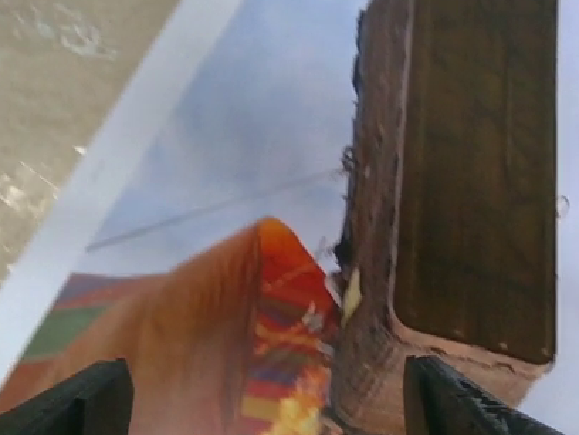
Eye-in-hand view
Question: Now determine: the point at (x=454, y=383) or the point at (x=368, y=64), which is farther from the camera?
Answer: the point at (x=368, y=64)

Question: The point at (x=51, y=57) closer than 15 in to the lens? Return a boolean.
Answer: True

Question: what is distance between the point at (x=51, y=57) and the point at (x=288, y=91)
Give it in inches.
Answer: Around 3.1 in.

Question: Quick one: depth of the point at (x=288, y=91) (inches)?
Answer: Approximately 8.4 in.

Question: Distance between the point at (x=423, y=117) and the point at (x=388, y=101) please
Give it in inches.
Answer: Best guess: 0.6 in.

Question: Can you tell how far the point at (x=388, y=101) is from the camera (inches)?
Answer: That's 8.7 in.

